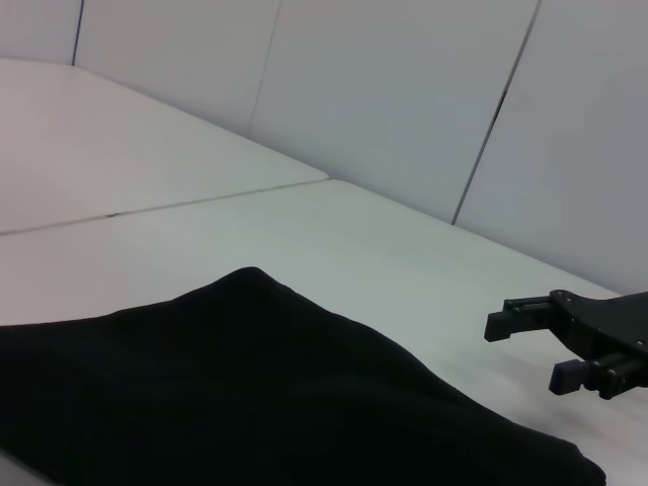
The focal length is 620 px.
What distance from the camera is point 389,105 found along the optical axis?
851mm

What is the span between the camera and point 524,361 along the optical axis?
503 mm

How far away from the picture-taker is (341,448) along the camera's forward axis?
0.307 metres

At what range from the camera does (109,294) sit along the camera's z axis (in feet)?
1.354

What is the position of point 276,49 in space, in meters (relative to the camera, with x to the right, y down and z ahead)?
(-0.058, -0.286, 0.898)

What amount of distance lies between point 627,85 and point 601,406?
0.435 meters

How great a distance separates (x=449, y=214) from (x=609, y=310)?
0.447m

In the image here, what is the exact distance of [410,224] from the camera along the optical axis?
0.788 meters

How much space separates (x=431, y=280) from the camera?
2.017ft

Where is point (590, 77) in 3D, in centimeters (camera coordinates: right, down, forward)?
(32.7, -20.2, 74.6)

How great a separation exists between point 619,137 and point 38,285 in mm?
662

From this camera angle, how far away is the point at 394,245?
687 mm

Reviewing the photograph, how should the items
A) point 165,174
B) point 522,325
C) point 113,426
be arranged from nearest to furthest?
point 113,426 → point 522,325 → point 165,174

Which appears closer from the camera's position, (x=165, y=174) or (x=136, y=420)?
(x=136, y=420)

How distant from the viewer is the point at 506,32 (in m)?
0.771

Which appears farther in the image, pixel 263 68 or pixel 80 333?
pixel 263 68

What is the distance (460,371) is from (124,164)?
419mm

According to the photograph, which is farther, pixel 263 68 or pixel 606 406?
pixel 263 68

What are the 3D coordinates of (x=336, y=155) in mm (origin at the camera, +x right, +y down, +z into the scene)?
(29, -133, 900)

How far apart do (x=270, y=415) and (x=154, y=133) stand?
0.591 meters

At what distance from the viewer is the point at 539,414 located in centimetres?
42.8

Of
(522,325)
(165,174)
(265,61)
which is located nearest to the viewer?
(522,325)

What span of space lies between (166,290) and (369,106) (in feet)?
1.680
